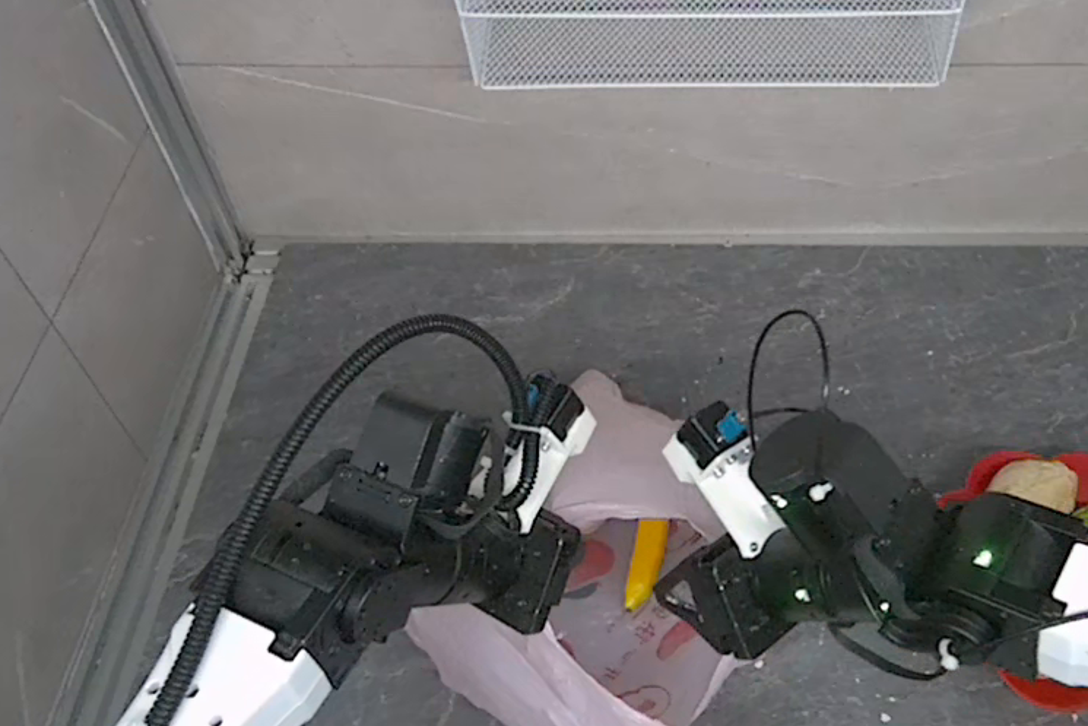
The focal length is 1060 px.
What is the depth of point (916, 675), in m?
0.626
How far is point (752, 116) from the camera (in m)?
1.164
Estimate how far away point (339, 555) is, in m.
0.500
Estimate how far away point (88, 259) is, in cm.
99.6
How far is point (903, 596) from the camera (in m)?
0.551
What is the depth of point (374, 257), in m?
1.222
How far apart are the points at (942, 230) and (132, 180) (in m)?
0.883
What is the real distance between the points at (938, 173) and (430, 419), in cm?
81.4
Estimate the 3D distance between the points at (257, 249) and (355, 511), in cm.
80.2
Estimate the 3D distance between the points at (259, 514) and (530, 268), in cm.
74.8
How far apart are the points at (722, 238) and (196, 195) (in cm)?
59.1
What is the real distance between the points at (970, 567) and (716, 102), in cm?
70.9
